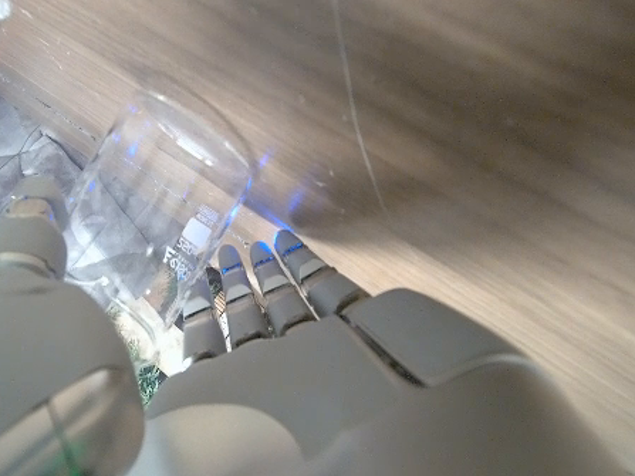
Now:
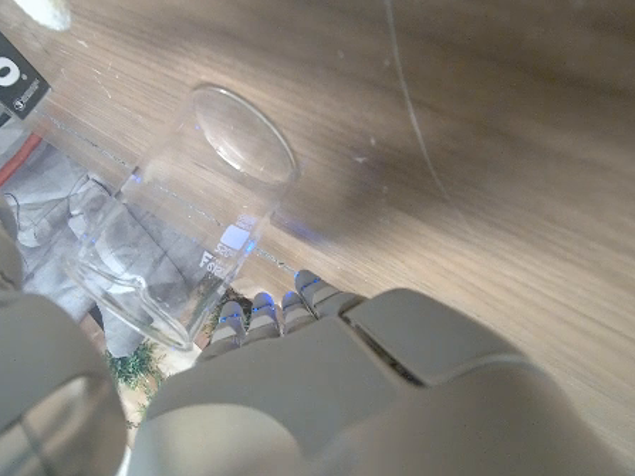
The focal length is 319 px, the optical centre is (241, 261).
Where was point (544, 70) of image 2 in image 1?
[479, 159]
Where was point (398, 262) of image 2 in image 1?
[353, 265]
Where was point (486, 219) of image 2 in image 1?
[428, 251]
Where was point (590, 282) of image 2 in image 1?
[507, 310]
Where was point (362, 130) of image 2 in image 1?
[322, 162]
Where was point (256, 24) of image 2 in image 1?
[217, 51]
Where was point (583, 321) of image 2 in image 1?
[500, 334]
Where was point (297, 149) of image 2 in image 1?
[260, 162]
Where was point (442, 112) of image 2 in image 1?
[393, 167]
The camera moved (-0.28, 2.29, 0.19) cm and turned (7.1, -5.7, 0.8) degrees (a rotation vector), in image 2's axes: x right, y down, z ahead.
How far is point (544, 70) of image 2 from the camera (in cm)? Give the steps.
In image 1: (479, 159)
Lens distortion: small, but non-square pixels can throw off triangulation
Depth by eye ≈ 6.5 cm
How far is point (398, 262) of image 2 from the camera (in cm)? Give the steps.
In image 1: (353, 265)
Lens distortion: small
Corrected for the turn = (353, 265) rotated by (-7.1, 5.7, -0.8) degrees = (392, 304)
Shift in y = 304 - 262 = 42 px
Pixels from centre = 304 - 261 = 43 px
Depth = (focal length × move down - pixels from centre × move ahead) / shift = (319 × 2.29 - 43 × 0.19) / 42 = (730.51 - 8.17) / 42 = 722.34 / 42 = 17.2 cm
